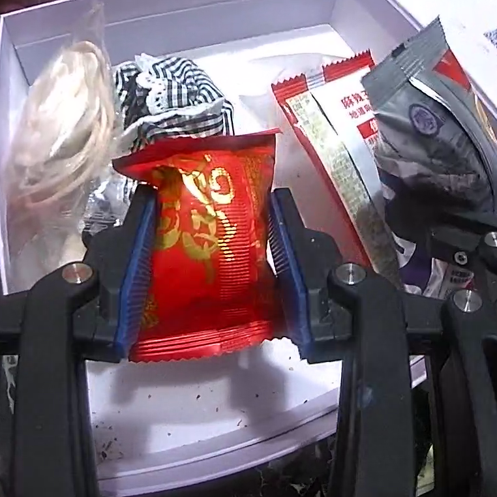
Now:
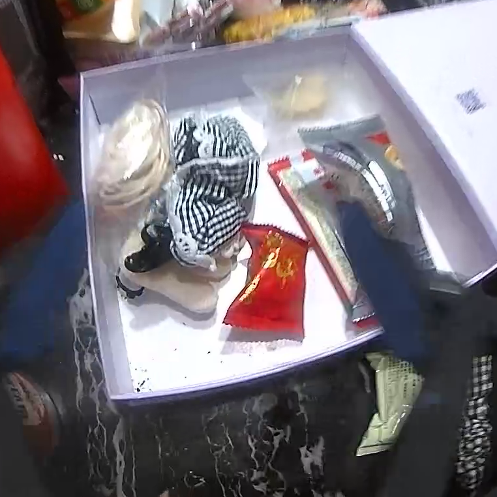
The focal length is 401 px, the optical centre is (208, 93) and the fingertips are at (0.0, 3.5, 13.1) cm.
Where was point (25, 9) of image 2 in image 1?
out of view
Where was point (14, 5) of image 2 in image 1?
out of view
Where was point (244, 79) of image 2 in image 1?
[212, 19]
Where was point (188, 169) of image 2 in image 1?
[136, 131]
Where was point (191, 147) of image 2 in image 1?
[136, 100]
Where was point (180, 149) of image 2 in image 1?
[122, 105]
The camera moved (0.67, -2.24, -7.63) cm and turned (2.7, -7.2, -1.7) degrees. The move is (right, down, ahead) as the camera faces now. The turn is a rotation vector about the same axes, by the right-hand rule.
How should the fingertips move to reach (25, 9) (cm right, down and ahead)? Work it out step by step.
Same point in image 1: out of view, so can't triangulate
Estimated depth ≈ 25.9 cm
Right of the camera ≈ -12.9 cm
Down from the camera ≈ -6.0 cm
From the fingertips = (right, down, depth) − fingertips = (-12.9, -6.0, 25.9) − (0.0, 3.5, 13.1) = (-12.9, -9.5, 12.8) cm
Between the fingers? no
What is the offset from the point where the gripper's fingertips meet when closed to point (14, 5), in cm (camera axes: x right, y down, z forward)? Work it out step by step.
Same point in image 1: out of view, so can't triangulate
Estimated depth ≈ 24.6 cm
Right of the camera ≈ -13.3 cm
Down from the camera ≈ -6.0 cm
From the fingertips = (right, down, depth) − fingertips = (-13.3, -6.0, 24.6) − (0.0, 3.5, 13.1) = (-13.3, -9.5, 11.5) cm
Between the fingers? no
